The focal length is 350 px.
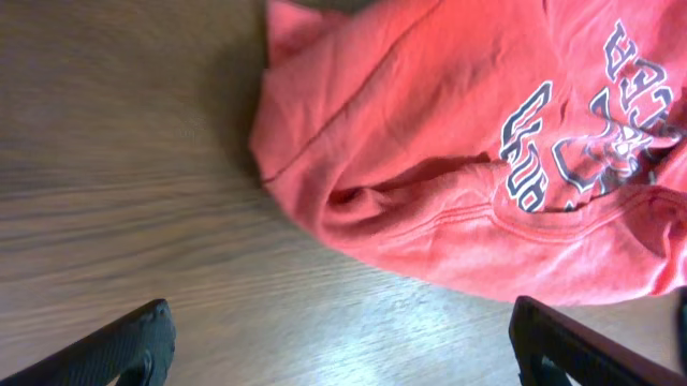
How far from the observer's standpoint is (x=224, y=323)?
0.15m

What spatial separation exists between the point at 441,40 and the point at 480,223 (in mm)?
109

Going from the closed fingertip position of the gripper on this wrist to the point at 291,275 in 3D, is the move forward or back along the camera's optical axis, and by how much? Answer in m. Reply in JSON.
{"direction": "forward", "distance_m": 0.074}

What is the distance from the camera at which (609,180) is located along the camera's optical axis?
0.951 feet

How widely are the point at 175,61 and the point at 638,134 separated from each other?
36.4 cm

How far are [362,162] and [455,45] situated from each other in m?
0.09

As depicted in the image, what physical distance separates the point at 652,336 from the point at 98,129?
1.656 ft

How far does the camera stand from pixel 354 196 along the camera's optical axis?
0.566 ft

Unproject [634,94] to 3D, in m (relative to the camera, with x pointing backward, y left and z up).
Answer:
(-0.305, -0.257, 0.088)

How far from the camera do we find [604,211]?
28.2cm

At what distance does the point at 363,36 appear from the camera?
162mm

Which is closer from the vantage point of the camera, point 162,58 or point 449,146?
point 162,58

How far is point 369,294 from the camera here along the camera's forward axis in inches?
7.53

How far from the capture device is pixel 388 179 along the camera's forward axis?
0.600ft

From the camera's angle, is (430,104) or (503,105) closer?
(430,104)

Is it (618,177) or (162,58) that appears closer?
(162,58)

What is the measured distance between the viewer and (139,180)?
137mm

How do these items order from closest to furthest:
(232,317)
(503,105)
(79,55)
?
(79,55), (232,317), (503,105)

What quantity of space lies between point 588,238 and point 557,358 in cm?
24.1

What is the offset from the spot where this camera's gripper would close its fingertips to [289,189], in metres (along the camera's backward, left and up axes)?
(-0.062, 0.024, 0.036)

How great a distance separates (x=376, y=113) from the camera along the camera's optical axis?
17.0cm

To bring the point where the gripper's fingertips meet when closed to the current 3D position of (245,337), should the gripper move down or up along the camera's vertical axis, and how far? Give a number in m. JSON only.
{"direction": "down", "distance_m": 0.032}

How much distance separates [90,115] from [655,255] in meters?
0.39

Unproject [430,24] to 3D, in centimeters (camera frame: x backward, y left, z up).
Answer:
(-18.0, -4.5, 8.8)

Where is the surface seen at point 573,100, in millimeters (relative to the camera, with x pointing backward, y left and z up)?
(-248, -164, 67)

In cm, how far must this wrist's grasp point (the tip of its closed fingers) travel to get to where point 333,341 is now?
9.7

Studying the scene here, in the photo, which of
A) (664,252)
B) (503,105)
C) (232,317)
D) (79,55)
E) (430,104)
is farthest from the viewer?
(664,252)
